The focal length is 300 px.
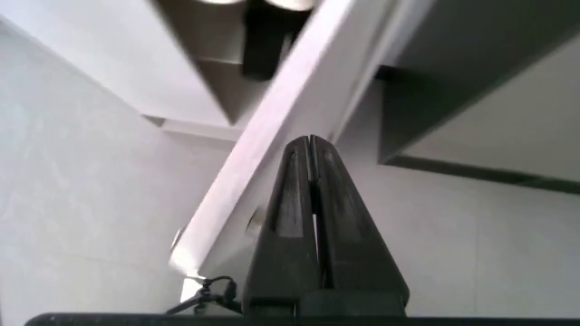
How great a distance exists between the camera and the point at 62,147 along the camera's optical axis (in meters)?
1.05

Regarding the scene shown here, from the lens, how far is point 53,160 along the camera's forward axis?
3.409 ft

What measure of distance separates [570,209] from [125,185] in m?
1.45

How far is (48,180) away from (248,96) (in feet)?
2.56

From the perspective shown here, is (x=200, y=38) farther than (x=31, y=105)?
No

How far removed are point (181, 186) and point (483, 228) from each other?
985 mm

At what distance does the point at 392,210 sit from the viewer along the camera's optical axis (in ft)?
3.10

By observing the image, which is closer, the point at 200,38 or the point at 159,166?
the point at 200,38

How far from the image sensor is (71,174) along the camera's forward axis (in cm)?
102.6

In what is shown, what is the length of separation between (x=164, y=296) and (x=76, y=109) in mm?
738

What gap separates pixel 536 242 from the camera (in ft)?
3.01

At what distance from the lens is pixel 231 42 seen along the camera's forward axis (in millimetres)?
668

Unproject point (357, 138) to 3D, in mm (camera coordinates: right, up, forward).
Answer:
(235, 77, 986)

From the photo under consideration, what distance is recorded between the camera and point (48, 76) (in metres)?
1.10

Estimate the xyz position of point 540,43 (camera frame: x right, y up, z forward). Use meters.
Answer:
(0.258, 0.119, 0.298)

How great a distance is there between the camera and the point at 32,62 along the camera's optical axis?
110.9 cm

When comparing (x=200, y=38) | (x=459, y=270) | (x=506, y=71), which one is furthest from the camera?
(x=459, y=270)

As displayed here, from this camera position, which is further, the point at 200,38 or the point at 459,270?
the point at 459,270

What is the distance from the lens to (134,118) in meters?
1.05

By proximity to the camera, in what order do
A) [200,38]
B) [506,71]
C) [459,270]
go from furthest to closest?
[459,270]
[200,38]
[506,71]

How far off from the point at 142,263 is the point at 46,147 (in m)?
0.55

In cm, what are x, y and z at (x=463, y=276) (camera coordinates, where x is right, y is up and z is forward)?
(55.2, -36.2, 91.6)

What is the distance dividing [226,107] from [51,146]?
696 mm
